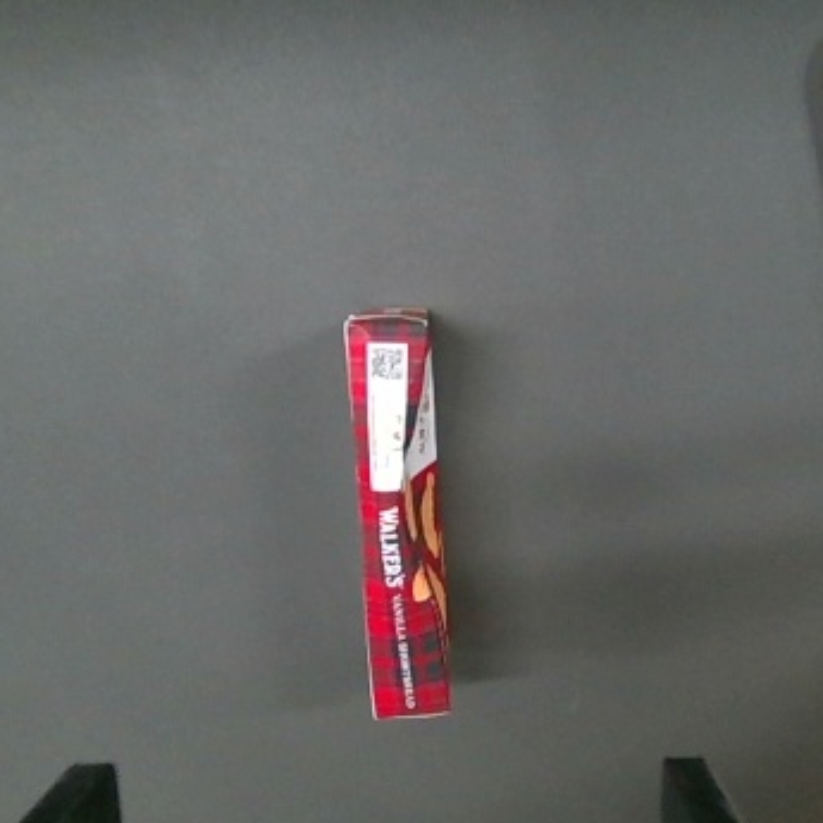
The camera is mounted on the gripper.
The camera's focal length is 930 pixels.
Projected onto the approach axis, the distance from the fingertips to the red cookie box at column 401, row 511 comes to 29.9 cm.
